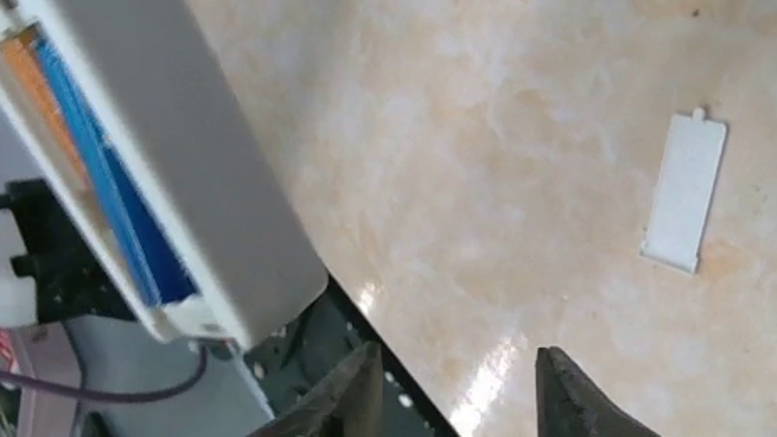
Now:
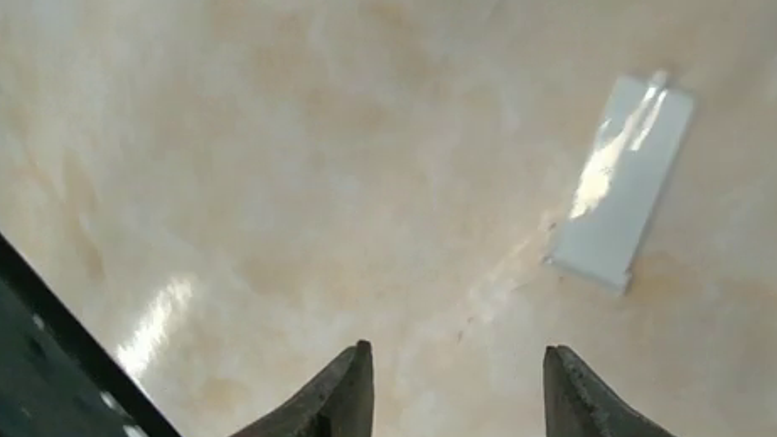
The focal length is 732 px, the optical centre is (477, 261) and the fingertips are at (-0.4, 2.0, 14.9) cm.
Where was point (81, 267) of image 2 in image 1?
[372, 288]
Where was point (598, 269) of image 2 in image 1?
[676, 257]
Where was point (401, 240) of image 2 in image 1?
[552, 249]
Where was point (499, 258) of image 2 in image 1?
[612, 256]
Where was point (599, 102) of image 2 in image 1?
[663, 136]
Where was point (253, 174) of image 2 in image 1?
[462, 215]
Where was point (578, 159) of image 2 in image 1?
[654, 178]
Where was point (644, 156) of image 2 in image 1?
[698, 170]
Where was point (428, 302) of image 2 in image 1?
[572, 292]
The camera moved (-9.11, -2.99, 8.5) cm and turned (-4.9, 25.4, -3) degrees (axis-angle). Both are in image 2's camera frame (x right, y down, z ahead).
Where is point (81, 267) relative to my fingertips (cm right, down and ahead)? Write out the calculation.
In image 1: (372, 288)
Lens distortion: small
Corrected for the turn = (372, 288) rotated by (4.9, -25.4, 3) degrees = (-9, 207)
Disparity in x = -9 - 81 = -90 px
Pixels from centre = -9 - 477 = -486 px
Depth = (focal length · move right - pixels from centre · move ahead) / disparity = (732 · (-9.11) - (-486) · 8.5) / (-90) = (-6668.52 - (-4131)) / (-90) = -2537.52 / (-90) = 28.2 cm
Right of the camera = (x - centre x) · depth / focal length = (81 - 477) · 28.2 / 732 = -15.3 cm
Down from the camera = (y - centre y) · depth / focal length = (267 - 261) · 28.2 / 732 = 0.2 cm
From the fingertips = (right, down, depth) - fingertips = (-15.3, 0.2, 28.2) - (-0.4, 2.0, 14.9) = (-14.9, -1.8, 13.3) cm
Between the fingers? no
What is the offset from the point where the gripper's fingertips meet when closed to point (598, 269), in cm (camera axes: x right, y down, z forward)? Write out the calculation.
In image 1: (676, 257)
Lens distortion: small
Corrected for the turn = (676, 257) rotated by (4.9, -25.4, 3) degrees = (347, 196)
Disparity in x = 347 - 598 = -251 px
Pixels from centre = 347 - 477 = -130 px
Depth = (focal length · move right - pixels from centre · move ahead) / disparity = (732 · (-9.11) - (-130) · 8.5) / (-251) = (-6668.52 - (-1105)) / (-251) = -5563.52 / (-251) = 22.2 cm
Right of the camera = (x - centre x) · depth / focal length = (598 - 477) · 22.2 / 732 = 3.7 cm
Down from the camera = (y - centre y) · depth / focal length = (269 - 261) · 22.2 / 732 = 0.2 cm
From the fingertips = (right, down, depth) - fingertips = (3.7, 0.2, 22.2) - (-0.4, 2.0, 14.9) = (4.1, -1.8, 7.3) cm
Between the fingers? no
